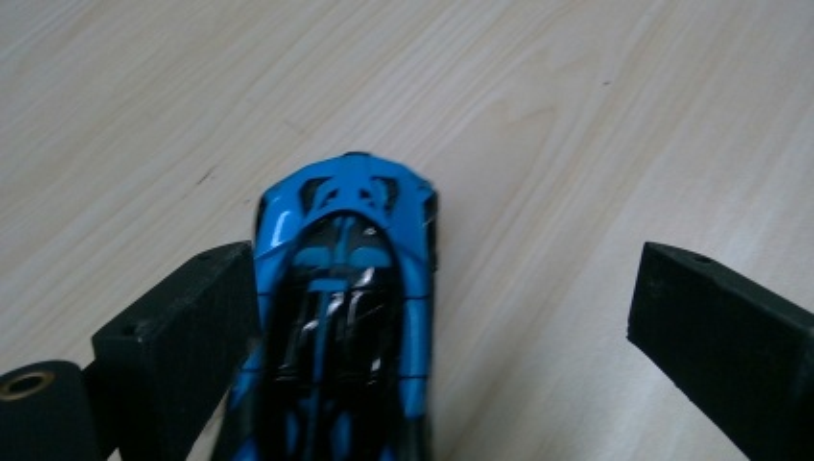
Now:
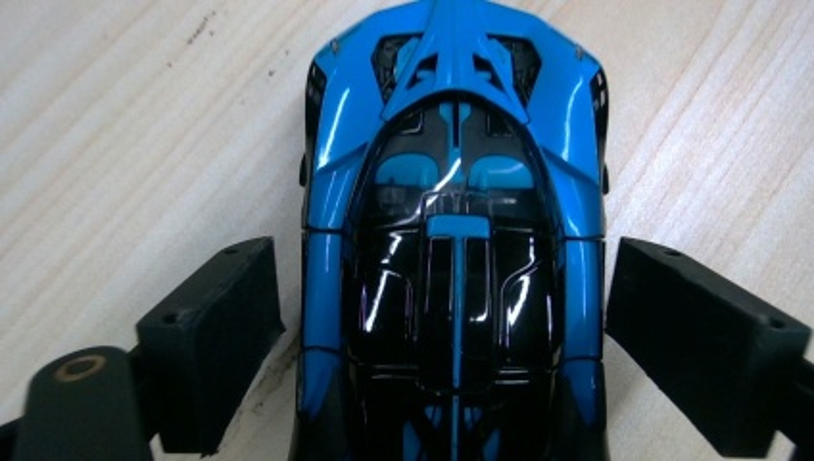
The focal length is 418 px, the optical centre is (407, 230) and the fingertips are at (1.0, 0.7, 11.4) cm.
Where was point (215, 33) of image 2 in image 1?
[215, 177]
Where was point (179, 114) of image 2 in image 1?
[185, 227]
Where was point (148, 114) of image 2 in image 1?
[166, 227]
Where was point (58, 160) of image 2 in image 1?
[103, 257]
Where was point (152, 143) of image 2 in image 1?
[165, 245]
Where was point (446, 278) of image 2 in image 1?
[314, 314]
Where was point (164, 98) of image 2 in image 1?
[177, 217]
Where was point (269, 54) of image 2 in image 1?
[247, 190]
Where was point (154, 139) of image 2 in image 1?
[167, 243]
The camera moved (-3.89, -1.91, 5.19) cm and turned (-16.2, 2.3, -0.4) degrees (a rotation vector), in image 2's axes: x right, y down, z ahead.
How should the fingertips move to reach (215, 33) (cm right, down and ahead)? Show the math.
Same point in image 1: (215, 177)
Lens distortion: small
With the camera's turn undone = (215, 177) rotated by (16.2, -2.3, 0.4) degrees = (178, 45)
Shift in x = 178 − 215 = -37 px
Pixels from centre = 178 − 407 = -229 px
Depth = (focal length × move right − pixels from centre × move ahead) / shift = (418 × (-3.89) − (-229) × 5.19) / (-37) = (-1626.02 − (-1188.51)) / (-37) = -437.51 / (-37) = 11.8 cm
Right of the camera = (x − centre x) × depth / focal length = (215 − 407) × 11.8 / 418 = -5.4 cm
Down from the camera = (y − centre y) × depth / focal length = (33 − 230) × 11.8 / 418 = -5.6 cm
Offset = (right, down, depth) − fingertips = (-5.4, -5.6, 11.8) − (1.0, 0.7, 11.4) = (-6.4, -6.3, 0.4) cm
Between the fingers? no
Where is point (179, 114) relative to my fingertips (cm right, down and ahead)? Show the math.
Same point in image 1: (185, 227)
Lens distortion: small
With the camera's turn undone = (185, 227) rotated by (16.2, -2.3, 0.4) degrees = (153, 102)
Shift in x = 153 − 179 = -26 px
Pixels from centre = 153 − 407 = -254 px
Depth = (focal length × move right − pixels from centre × move ahead) / shift = (418 × (-3.89) − (-254) × 5.19) / (-26) = (-1626.02 − (-1318.26)) / (-26) = -307.76 / (-26) = 11.8 cm
Right of the camera = (x − centre x) × depth / focal length = (179 − 407) × 11.8 / 418 = -6.4 cm
Down from the camera = (y − centre y) × depth / focal length = (114 − 230) × 11.8 / 418 = -3.3 cm
Offset = (right, down, depth) − fingertips = (-6.4, -3.3, 11.8) − (1.0, 0.7, 11.4) = (-7.4, -4.0, 0.4) cm
Between the fingers? no
